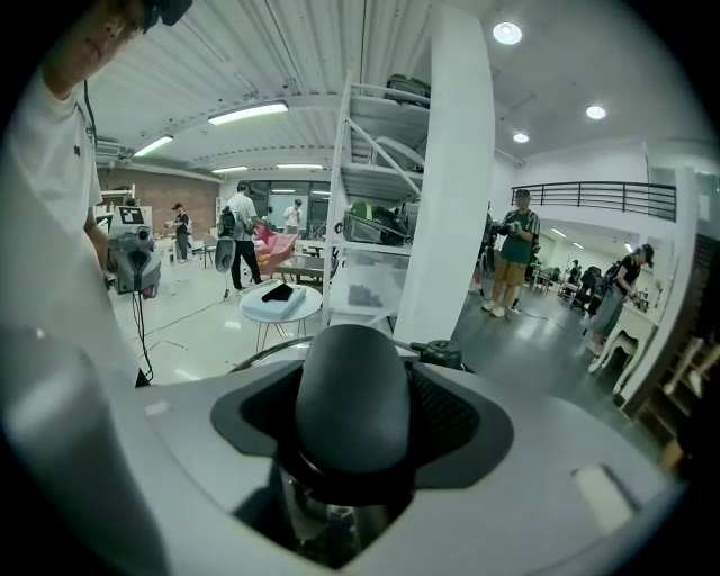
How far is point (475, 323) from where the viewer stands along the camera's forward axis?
5.777 feet

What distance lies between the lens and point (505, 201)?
4688 millimetres

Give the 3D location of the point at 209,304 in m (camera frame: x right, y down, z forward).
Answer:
(-2.104, 0.311, 1.920)

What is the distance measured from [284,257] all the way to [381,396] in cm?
307.1

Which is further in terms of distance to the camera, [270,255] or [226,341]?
[270,255]

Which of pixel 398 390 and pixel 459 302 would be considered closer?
pixel 398 390

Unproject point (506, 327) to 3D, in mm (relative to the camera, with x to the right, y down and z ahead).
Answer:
(1834, 574, 1710)

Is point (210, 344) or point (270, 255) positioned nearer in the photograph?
point (210, 344)

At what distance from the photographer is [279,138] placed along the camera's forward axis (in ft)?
9.520

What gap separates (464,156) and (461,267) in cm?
48.2

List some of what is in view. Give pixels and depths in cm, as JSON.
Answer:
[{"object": "lid handle", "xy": [351, 387], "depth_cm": 8.2}]

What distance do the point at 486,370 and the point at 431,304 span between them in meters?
0.989

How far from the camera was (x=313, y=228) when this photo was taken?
18.066 feet

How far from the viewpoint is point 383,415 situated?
76 mm

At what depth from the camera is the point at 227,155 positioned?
3442mm

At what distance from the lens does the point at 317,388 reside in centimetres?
8.2

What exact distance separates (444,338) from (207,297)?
3.033m

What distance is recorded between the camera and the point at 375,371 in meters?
0.092
